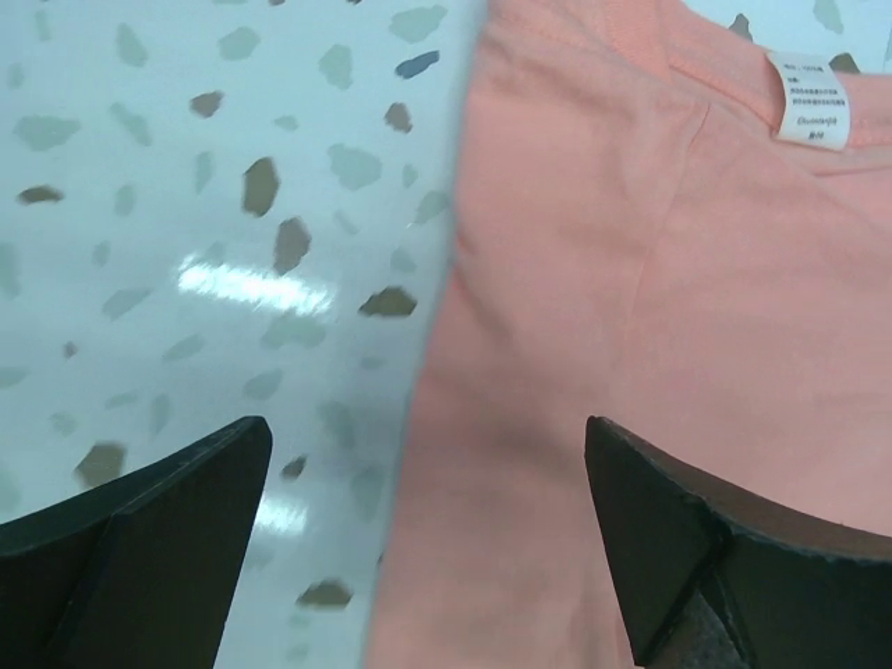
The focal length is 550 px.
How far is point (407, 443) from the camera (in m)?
0.193
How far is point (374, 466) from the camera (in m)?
0.193
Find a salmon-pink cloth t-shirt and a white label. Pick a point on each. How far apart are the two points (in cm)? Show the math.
Salmon-pink cloth t-shirt: pixel (673, 272), depth ≈ 19.5 cm
White label: pixel (818, 112), depth ≈ 19.5 cm
Gap across the image ≈ 7.9 cm
Depth gap = 19.5 - 19.5 = 0.0 cm
Straight-line distance = sqrt(gap across the image^2 + depth gap^2) = sqrt(7.9^2 + 0.0^2) = 7.9 cm
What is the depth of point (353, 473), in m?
0.193
